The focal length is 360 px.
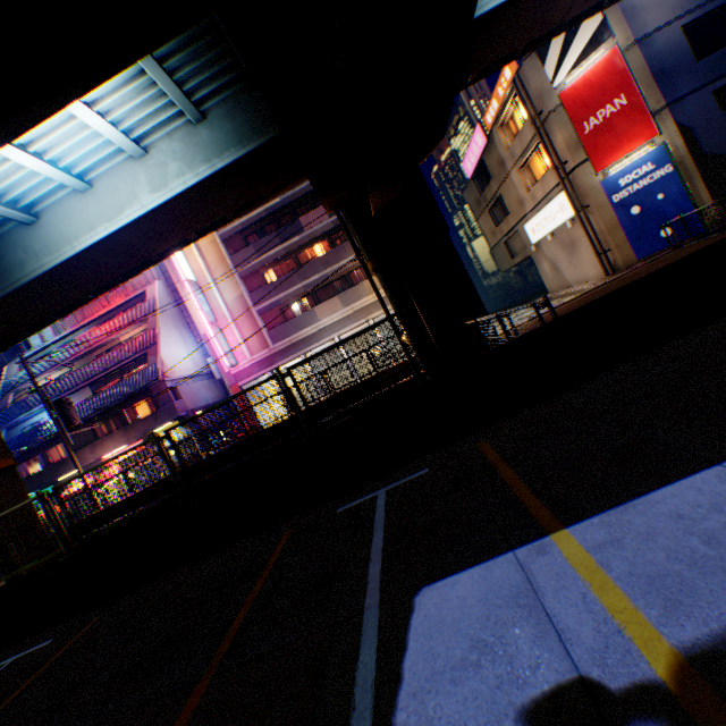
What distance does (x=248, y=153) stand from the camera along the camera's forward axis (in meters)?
9.17

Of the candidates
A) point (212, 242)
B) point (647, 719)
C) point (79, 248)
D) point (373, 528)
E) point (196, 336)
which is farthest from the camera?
point (196, 336)

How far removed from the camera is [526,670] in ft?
5.91

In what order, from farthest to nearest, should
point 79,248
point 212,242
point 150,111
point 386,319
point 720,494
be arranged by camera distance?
point 212,242, point 79,248, point 150,111, point 386,319, point 720,494

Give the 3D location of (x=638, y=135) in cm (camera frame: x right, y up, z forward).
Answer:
(1234, 1020, 1628)

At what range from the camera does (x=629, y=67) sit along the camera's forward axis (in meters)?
15.7

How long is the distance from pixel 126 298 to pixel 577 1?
122 ft

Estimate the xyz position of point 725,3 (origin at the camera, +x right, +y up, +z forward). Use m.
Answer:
(15.09, 14.95, 15.12)

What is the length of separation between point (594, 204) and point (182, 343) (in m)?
31.7

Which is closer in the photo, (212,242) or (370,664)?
(370,664)

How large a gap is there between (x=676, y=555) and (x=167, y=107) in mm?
11805

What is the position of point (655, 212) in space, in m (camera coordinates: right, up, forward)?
(13.52, 6.95, 16.80)

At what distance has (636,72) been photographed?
1565 cm

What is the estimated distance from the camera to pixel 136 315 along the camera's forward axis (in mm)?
32250

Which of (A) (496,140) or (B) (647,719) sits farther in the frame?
(A) (496,140)

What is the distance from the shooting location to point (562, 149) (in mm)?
18594

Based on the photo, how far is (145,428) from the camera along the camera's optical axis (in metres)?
27.9

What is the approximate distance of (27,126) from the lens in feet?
19.7

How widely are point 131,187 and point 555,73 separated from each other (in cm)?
1971

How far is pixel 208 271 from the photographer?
27.4 meters

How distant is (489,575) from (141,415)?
110 feet

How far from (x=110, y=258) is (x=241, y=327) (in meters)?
17.2

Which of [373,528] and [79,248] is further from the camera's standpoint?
[79,248]
